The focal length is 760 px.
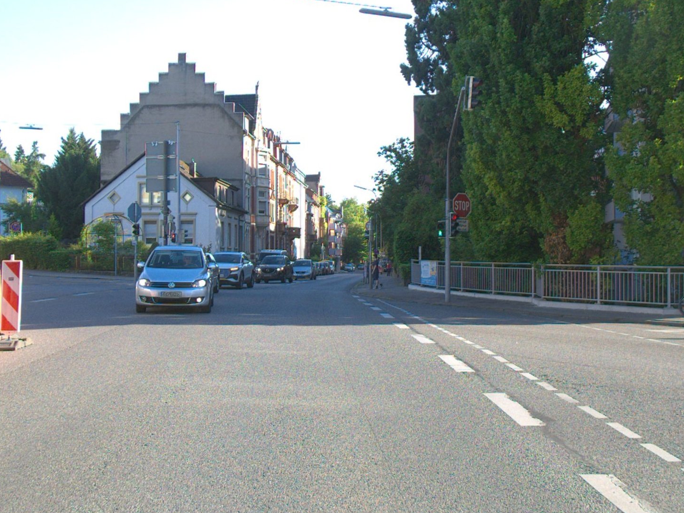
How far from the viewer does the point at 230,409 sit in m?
7.21

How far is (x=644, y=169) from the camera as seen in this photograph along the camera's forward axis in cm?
2023

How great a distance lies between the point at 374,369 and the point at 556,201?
55.1ft

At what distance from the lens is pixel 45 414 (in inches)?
269

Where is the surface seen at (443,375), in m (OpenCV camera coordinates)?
(1.23, 1.37, 9.30)

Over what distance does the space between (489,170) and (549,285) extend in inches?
230

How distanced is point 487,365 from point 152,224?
2204 inches

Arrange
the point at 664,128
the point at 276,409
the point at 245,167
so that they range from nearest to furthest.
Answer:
the point at 276,409 → the point at 664,128 → the point at 245,167

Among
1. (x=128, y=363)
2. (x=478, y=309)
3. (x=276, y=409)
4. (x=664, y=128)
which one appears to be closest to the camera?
(x=276, y=409)

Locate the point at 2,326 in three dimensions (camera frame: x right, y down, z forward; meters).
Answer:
(-5.02, 0.98, 11.29)

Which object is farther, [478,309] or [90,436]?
[478,309]

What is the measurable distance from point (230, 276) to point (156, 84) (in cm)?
4643

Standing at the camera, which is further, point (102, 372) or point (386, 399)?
point (102, 372)

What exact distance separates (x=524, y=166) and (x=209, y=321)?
12786 mm

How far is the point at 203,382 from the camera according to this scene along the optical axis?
8709 mm

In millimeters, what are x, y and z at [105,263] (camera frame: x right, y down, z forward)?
(-15030, 404, 48598)

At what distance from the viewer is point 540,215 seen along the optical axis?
2609 centimetres

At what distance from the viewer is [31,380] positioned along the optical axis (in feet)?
28.6

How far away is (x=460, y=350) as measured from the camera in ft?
38.0

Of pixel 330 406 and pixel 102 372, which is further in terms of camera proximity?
pixel 102 372

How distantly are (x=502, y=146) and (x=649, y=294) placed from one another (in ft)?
24.3

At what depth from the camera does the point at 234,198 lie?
234ft

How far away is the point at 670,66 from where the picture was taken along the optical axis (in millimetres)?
20291
